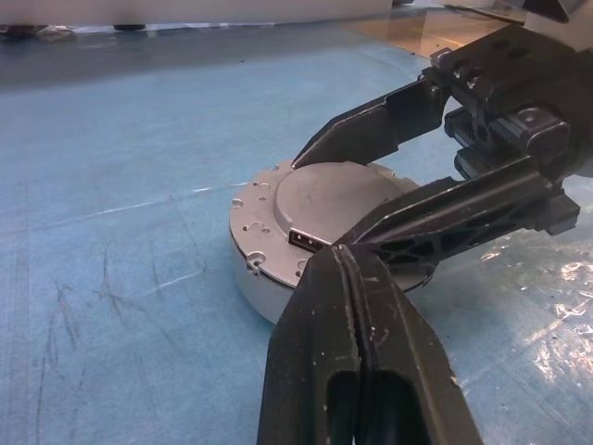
Input: distance camera the spot at pixel (290, 185)
Output: Estimated at 16.1 cm.
Input: Measure how much further back the spot at pixel (132, 48) is relative to the spot at pixel (30, 135).
Output: The gap is 20.1 cm.
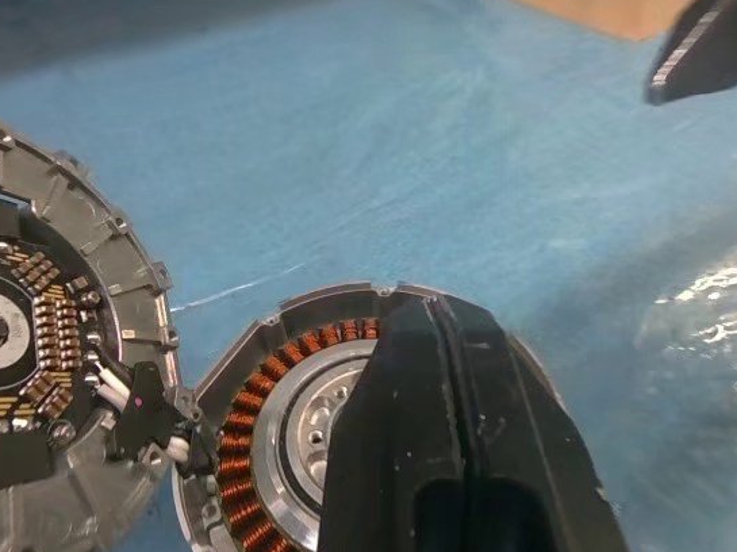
Input: distance camera the spot at pixel (620, 194)
Output: Estimated at 24.8 cm.
Input: Measure how much further back the spot at pixel (68, 77) is relative to the spot at pixel (26, 303).
Output: The gap is 23.4 cm.
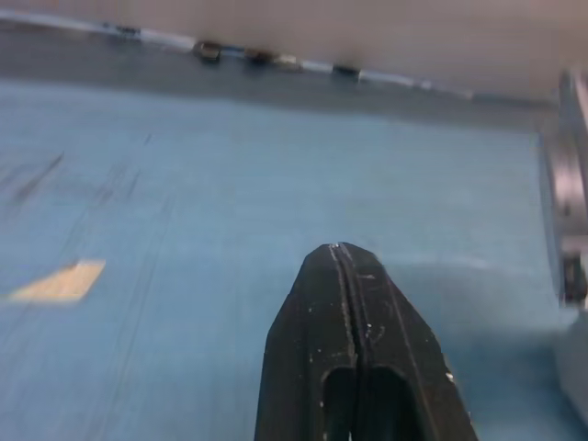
Input: distance camera the spot at pixel (27, 415)
Output: Estimated at 11.7 cm.
Input: Measure how much further back the spot at pixel (245, 62) is relative to the spot at pixel (105, 227).
Output: The gap is 38.3 cm.
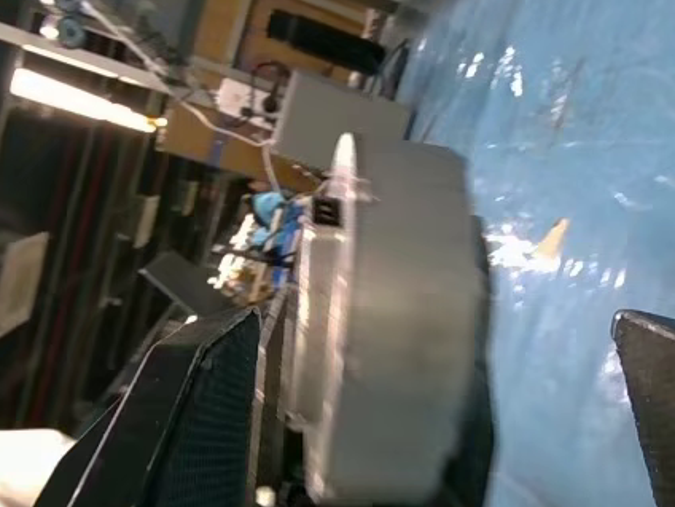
Input: distance camera the spot at pixel (526, 77)
Output: Estimated at 48.0 cm.
